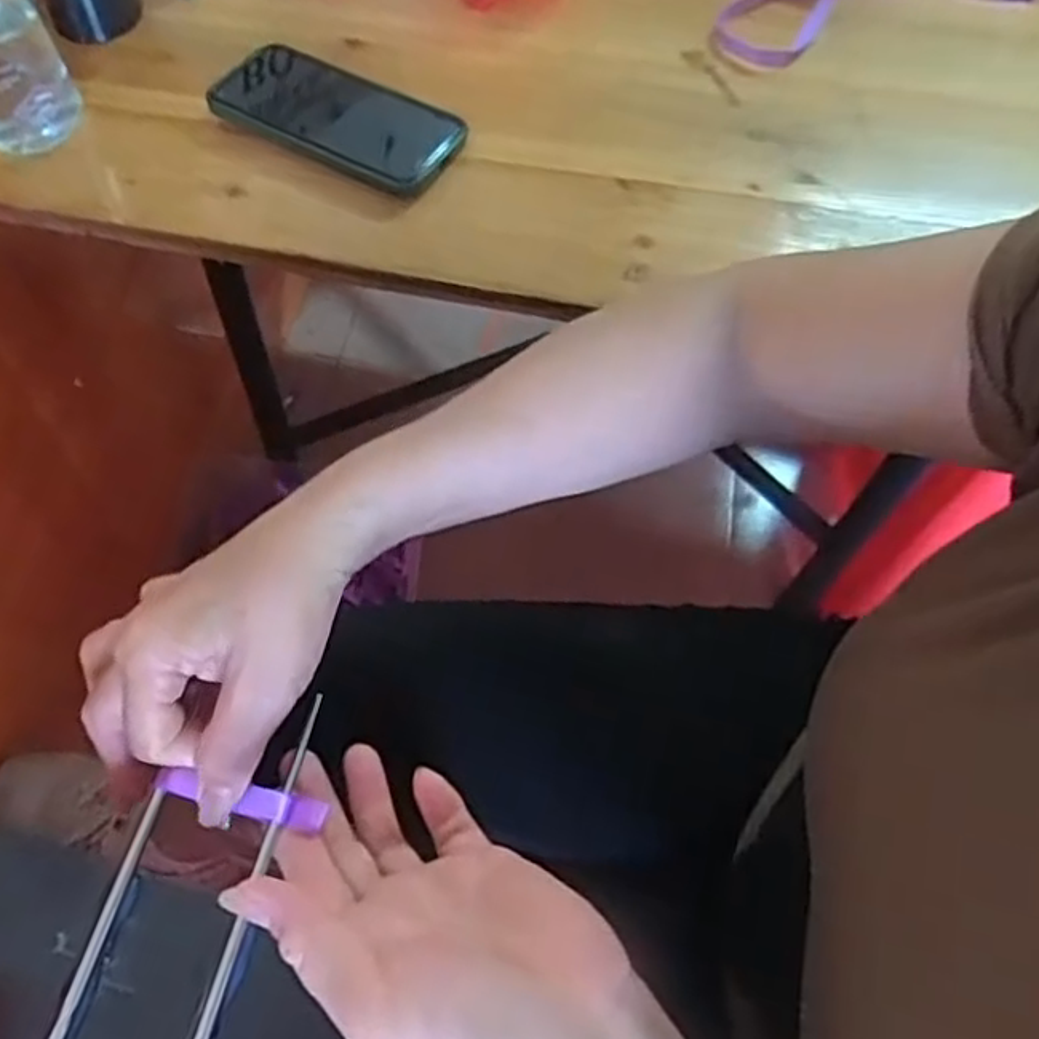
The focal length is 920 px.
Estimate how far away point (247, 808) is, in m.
0.35
